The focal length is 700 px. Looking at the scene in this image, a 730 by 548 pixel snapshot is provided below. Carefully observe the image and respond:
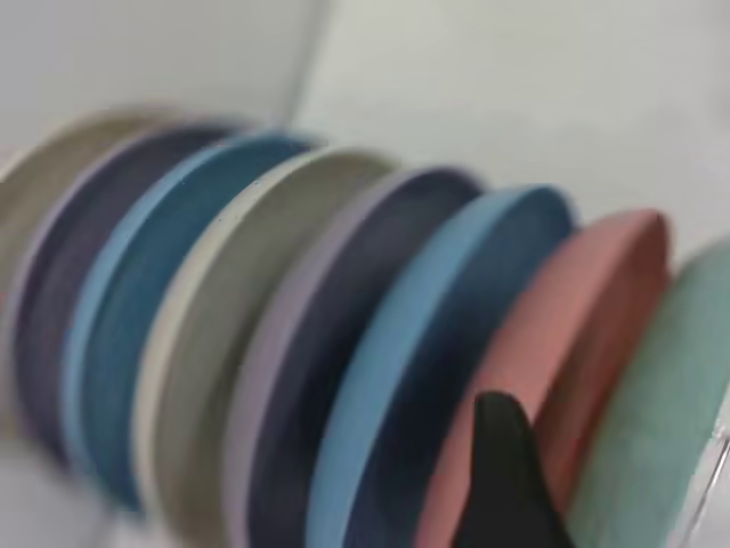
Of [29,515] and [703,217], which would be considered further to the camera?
[29,515]

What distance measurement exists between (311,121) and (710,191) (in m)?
0.231

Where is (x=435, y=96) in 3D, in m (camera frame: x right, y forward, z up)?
(0.036, 0.401, 0.106)

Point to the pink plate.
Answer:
[593,331]

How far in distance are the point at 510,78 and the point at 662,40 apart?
0.076 m

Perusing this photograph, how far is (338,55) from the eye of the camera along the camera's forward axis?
43.9 cm

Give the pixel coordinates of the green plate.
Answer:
(667, 424)

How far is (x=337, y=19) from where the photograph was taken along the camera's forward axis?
1.465 ft

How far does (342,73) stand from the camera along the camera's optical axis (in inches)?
17.11

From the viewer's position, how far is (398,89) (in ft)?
1.357

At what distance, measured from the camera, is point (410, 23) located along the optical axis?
0.421 metres

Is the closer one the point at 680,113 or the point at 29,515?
the point at 680,113

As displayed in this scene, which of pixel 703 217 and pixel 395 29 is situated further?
pixel 395 29

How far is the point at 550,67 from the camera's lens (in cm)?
37.2

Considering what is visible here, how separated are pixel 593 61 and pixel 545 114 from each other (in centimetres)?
3.5

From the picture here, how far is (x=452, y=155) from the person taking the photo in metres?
0.386

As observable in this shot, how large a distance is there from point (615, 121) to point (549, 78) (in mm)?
45

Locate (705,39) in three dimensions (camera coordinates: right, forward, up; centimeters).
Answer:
(16.0, 33.8, 11.6)

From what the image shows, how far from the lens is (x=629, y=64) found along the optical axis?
13.88 inches
